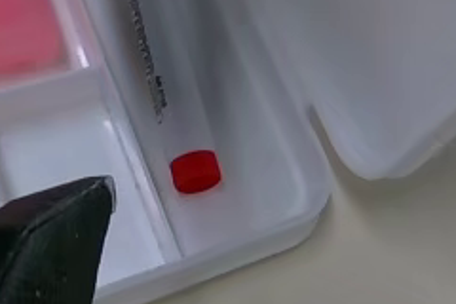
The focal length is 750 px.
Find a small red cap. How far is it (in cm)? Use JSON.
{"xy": [192, 171], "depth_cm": 20.5}
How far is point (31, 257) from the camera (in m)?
0.076
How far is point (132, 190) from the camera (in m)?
0.202
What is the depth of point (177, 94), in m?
0.216
